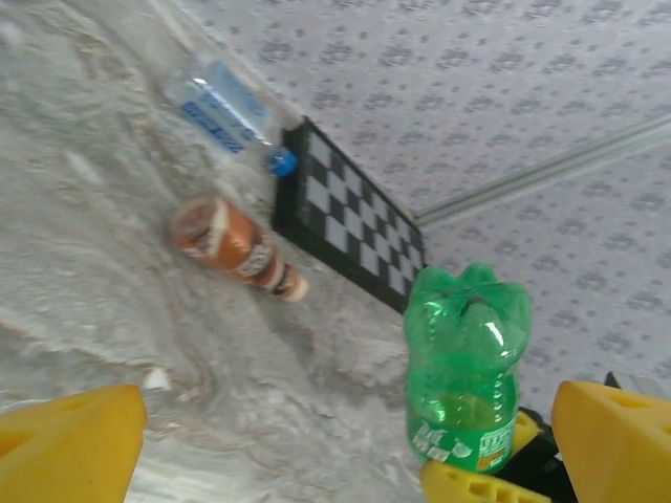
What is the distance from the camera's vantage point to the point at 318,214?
1.702 feet

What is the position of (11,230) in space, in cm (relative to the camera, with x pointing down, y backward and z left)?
(-1.5, -27.1, 22.0)

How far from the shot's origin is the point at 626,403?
77mm

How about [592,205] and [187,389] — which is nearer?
[187,389]

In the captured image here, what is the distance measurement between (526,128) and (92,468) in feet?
2.734

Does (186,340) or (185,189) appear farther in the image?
(185,189)

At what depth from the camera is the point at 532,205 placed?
86.2 centimetres

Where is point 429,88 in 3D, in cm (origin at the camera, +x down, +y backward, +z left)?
(-26.3, -65.9, -14.3)

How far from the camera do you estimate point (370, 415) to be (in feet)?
1.790

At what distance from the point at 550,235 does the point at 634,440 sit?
841 mm

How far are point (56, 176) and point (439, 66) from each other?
1.750 ft

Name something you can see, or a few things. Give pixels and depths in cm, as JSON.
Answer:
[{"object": "pale cap", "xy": [298, 289], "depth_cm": 45.7}]

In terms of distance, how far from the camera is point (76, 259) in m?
0.299

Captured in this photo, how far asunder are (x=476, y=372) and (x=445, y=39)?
53.6cm

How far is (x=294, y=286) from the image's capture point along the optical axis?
450 mm

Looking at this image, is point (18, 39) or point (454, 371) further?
point (18, 39)

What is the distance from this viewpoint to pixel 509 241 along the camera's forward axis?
0.865 m

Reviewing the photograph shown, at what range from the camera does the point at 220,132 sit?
0.442 m
